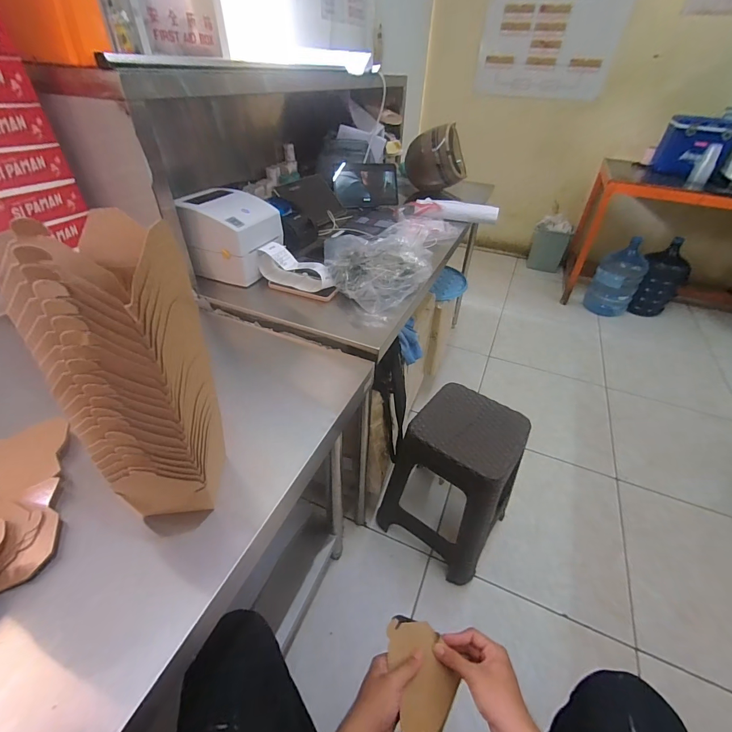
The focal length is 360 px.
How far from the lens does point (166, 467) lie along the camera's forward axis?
1.208 feet

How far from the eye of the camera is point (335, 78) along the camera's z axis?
3.973 ft

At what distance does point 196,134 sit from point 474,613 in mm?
2069

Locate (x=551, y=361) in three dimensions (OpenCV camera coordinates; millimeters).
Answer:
(1063, -24, 2056)

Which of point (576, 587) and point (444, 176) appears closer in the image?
point (576, 587)

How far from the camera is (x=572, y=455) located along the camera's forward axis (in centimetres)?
159.8

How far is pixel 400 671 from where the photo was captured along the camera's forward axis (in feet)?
1.62

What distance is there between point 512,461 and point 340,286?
63.1 centimetres

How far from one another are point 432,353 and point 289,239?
2.613 feet

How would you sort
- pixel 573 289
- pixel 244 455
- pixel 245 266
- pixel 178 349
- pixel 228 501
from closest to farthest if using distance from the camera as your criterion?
pixel 178 349 < pixel 228 501 < pixel 244 455 < pixel 245 266 < pixel 573 289

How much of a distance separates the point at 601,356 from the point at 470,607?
164.8 cm

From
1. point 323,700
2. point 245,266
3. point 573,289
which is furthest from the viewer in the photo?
point 573,289

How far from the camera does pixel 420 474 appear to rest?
1.39m

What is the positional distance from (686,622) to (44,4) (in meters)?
2.05

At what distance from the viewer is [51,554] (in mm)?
413

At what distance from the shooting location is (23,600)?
0.39 metres

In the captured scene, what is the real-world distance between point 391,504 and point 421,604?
302 mm

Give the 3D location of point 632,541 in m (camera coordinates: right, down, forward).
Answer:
(0.920, 0.603, 1.235)

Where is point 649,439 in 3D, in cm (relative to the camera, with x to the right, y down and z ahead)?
(123.2, 32.0, 155.8)

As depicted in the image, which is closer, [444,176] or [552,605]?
[552,605]

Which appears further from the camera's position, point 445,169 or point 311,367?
point 445,169

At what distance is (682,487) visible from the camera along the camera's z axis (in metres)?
1.44

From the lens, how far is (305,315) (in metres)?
0.88
